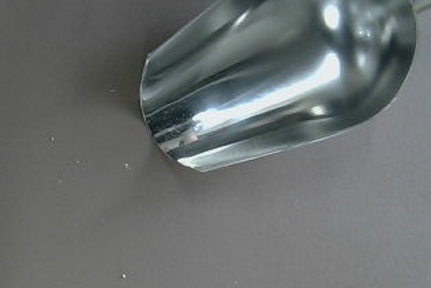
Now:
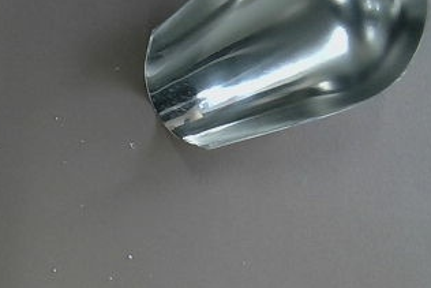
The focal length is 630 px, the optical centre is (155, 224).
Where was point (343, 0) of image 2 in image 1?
[335, 27]
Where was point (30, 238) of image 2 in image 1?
[25, 256]
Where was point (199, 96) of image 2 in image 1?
[194, 118]
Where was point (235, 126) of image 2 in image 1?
[228, 149]
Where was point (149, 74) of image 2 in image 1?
[144, 97]
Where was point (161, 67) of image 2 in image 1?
[157, 90]
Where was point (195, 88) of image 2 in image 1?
[190, 110]
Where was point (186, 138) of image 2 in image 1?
[180, 160]
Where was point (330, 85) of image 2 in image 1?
[322, 109]
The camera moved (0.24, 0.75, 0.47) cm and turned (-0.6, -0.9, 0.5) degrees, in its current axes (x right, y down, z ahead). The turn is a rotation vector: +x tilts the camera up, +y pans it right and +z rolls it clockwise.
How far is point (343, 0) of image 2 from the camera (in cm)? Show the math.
Same point in image 1: (335, 27)
Lens distortion: small
With the camera's turn undone = (335, 27) rotated by (0.6, 0.9, -0.5) degrees = (345, 17)
Parallax in y = 17 − 0 = 17 px
Pixels from centre = 17 − 224 = -207 px
Depth = (focal length × move down − pixels from centre × move ahead) / parallax = (630 × 0.75 − (-207) × 0.47) / 17 = (472.5 − (-97.29)) / 17 = 569.79 / 17 = 33.5 cm
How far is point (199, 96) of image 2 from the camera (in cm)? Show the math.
Same point in image 1: (194, 118)
Lens distortion: small
With the camera's turn undone = (194, 118) rotated by (0.6, 0.9, -0.5) degrees = (203, 111)
Parallax in y = 111 − 96 = 15 px
Pixels from centre = 111 − 224 = -113 px
Depth = (focal length × move down − pixels from centre × move ahead) / parallax = (630 × 0.75 − (-113) × 0.47) / 15 = (472.5 − (-53.11)) / 15 = 525.61 / 15 = 35.0 cm
